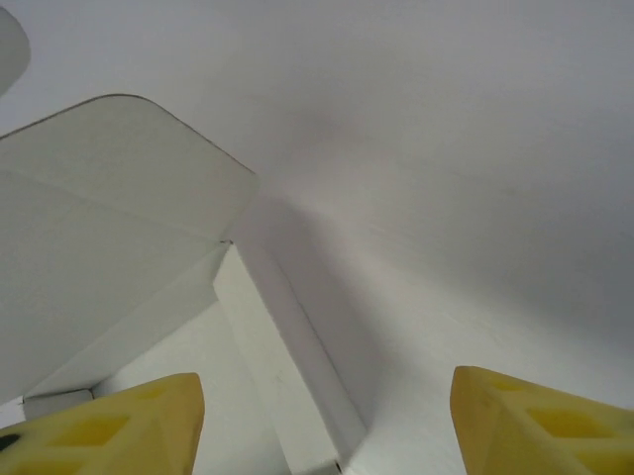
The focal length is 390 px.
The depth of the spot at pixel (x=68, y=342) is 6.8 in.
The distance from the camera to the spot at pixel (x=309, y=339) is 7.4 in.
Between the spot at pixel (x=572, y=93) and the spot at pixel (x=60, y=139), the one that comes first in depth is the spot at pixel (x=60, y=139).
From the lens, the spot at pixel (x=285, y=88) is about 8.8 in away.
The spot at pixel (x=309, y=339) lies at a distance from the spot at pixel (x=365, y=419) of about 1.7 in.
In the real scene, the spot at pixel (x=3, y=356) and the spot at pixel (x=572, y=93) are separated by 10.3 in, point to point.
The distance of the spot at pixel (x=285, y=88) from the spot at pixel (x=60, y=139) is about 5.9 in.
